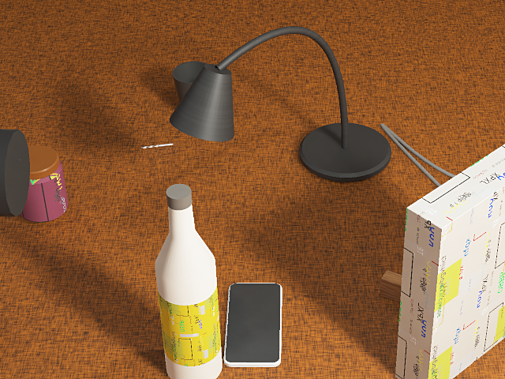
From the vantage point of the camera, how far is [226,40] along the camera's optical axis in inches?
87.76

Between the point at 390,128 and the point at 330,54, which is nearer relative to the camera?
the point at 330,54

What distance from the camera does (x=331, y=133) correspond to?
1.943 m

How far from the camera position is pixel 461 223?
1345 mm

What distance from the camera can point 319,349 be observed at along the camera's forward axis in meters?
1.575

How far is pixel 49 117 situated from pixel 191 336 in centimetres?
71.1

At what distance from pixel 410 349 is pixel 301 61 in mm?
827

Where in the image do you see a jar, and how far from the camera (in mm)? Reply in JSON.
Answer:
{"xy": [45, 186], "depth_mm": 1762}

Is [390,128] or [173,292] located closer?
[173,292]

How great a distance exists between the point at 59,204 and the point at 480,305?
0.686m

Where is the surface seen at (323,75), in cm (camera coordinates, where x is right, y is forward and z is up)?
(13.2, 212.0, 21.0)

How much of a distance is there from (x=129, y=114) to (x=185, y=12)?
1.212ft

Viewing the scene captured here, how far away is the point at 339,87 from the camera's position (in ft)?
5.973

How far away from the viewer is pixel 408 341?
4.824 feet

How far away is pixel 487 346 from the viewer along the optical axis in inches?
61.14

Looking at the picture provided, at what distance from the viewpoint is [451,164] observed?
1.894m

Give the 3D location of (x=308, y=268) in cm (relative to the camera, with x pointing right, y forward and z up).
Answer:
(8.4, 170.6, -11.6)

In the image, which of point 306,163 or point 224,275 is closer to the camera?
point 224,275
